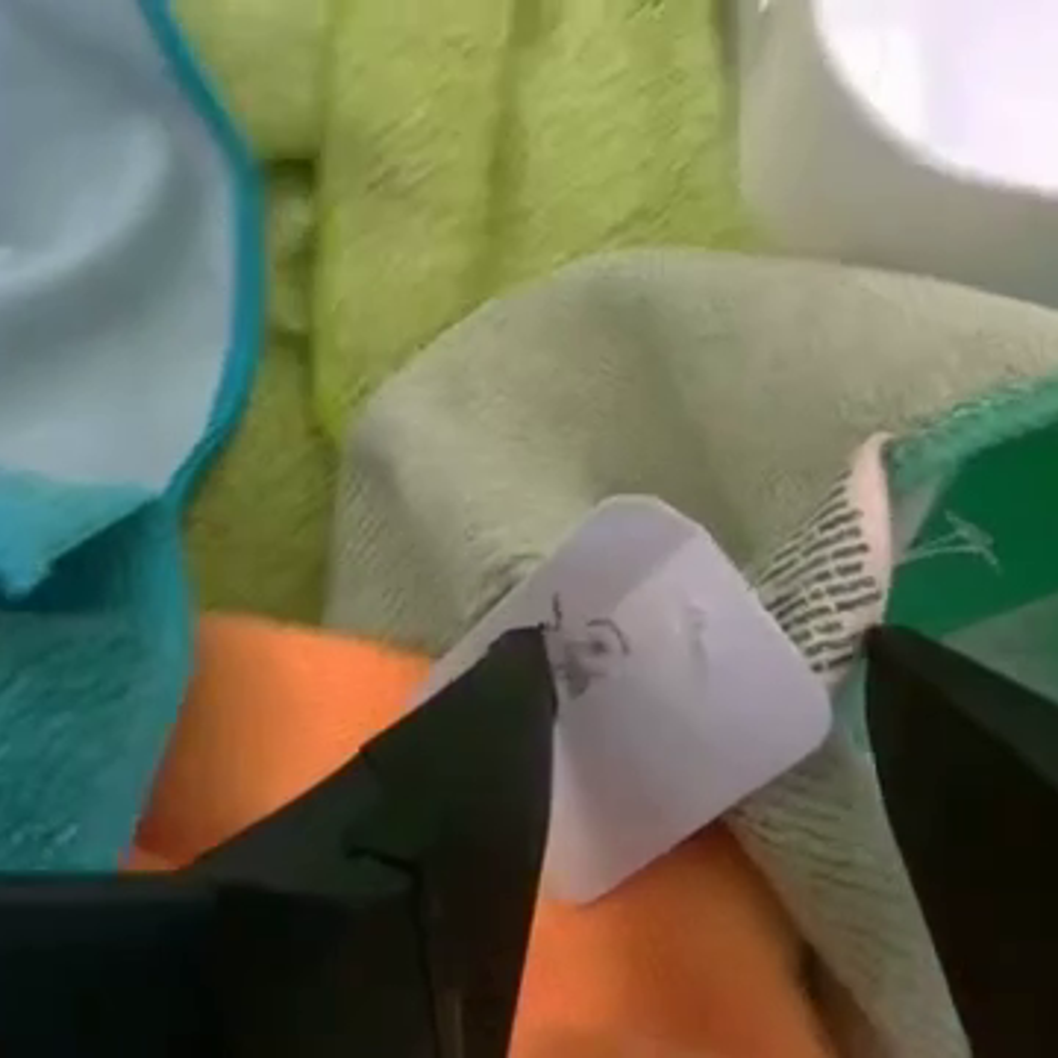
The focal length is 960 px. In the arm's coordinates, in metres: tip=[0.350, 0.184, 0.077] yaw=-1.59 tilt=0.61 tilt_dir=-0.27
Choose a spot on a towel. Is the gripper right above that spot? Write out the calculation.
Towel: pixel (947, 368)
Where the gripper would land: (601, 720)
Gap right in the image ≈ 0.030 m
Gap up in the image ≈ 0.041 m
Image right, in the arm's axes = (cos(yaw), sin(yaw)) = (cos(-1.59), sin(-1.59)) = (-0.019, -1.000)
Image up, in the arm's axes = (-sin(yaw), cos(yaw)) = (1.000, -0.019)
Move = gap right × image right + gap up × image up = 0.030 × (-0.019, -1.000) + 0.041 × (1.000, -0.019) = (0.040, -0.031) m
Goal = tip + move = (0.350, 0.184) + (0.040, -0.031) = (0.390, 0.153) m
Length of the move = √(0.040² + (-0.031)²) = 0.051 m
Lined up (within 0.02 m)? 0.051 ≥ 0.02, so no
